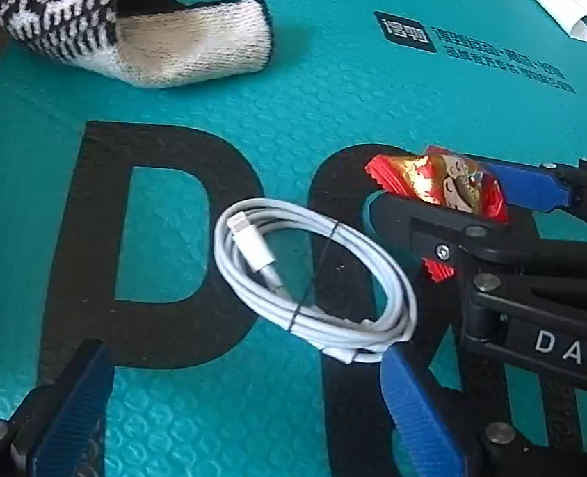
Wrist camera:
Prompt: Point to a black-and-white knitted scarf, then give the depth in mm.
Response: (81, 4), 147 mm

Prompt: which is deeper point (142, 324) or point (465, 62)
Reply in plain English.
Response: It's point (465, 62).

Prompt: Give me the depth of point (104, 203). A rough figure will do. Reply in plain English.
Response: Maybe 154 mm.

